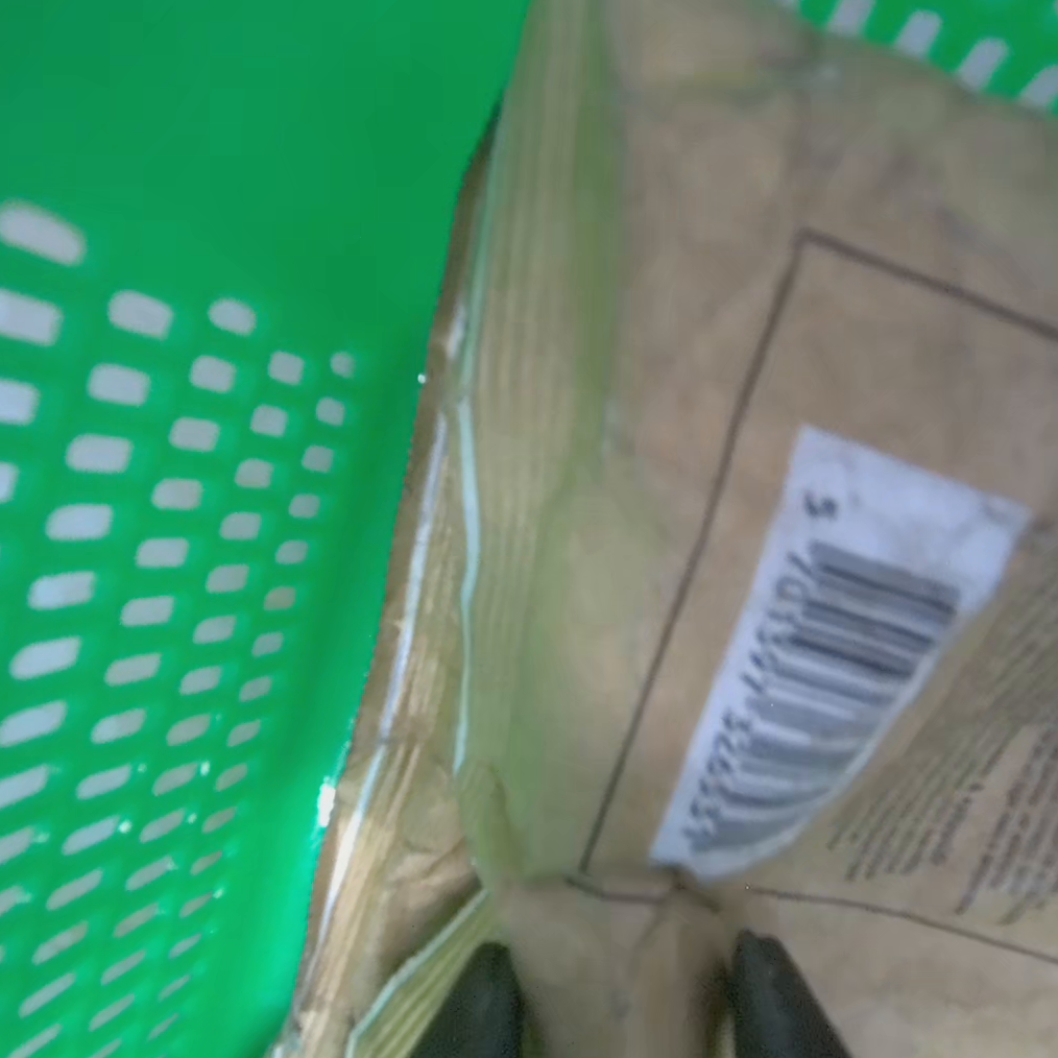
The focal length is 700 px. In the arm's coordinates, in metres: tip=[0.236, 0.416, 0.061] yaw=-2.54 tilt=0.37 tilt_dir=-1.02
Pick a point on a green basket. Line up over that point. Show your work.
Green basket: at (55, 151)
Spot straight below the gripper: (634, 956)
Offset right in the image ≈ -0.045 m
Offset up in the image ≈ 0.082 m
Image right, in the arm's axes = (cos(yaw), sin(yaw)) = (cos(-2.54), sin(-2.54)) = (-0.824, -0.566)
Image up, in the arm's axes = (-sin(yaw), cos(yaw)) = (0.566, -0.824)
Move = offset right × image right + offset up × image up = -0.045 × (-0.824, -0.566) + 0.082 × (0.566, -0.824) = (0.083, -0.042) m
New position = tip + move = (0.236, 0.416) + (0.083, -0.042) = (0.319, 0.374) m
Distance to move = √(0.083² + (-0.042)²) = 0.093 m
Lined up before moving (within 0.02 m)? 0.093 ≥ 0.02, so no
